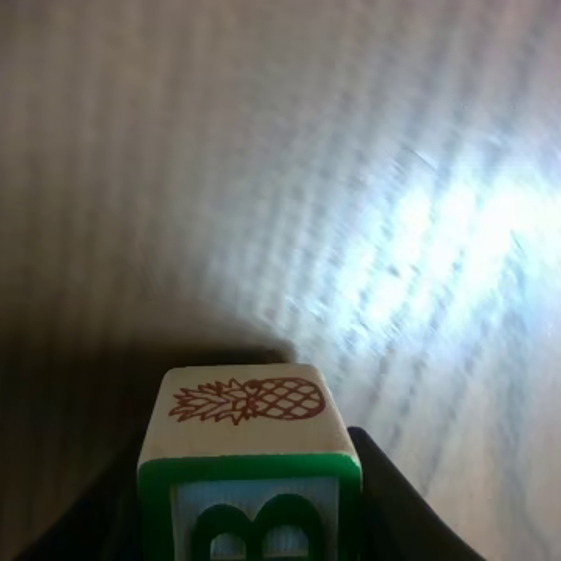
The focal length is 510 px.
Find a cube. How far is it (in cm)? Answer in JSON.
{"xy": [251, 476], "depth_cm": 7.1}
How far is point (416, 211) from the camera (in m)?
0.099
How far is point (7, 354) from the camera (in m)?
0.091
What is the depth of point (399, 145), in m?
0.095
